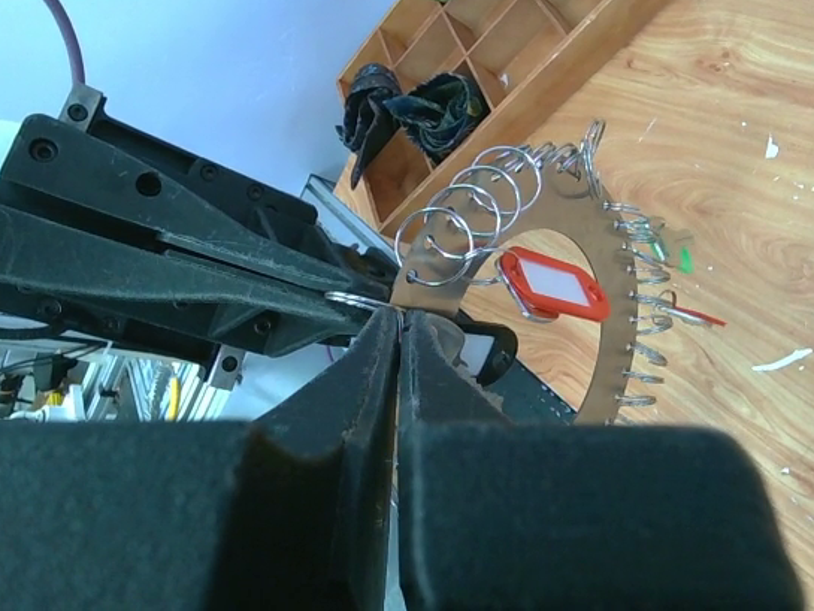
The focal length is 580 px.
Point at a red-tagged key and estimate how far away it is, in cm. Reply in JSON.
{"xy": [553, 286], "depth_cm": 17.7}
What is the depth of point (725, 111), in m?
0.408
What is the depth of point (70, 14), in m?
0.601
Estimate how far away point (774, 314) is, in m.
0.353
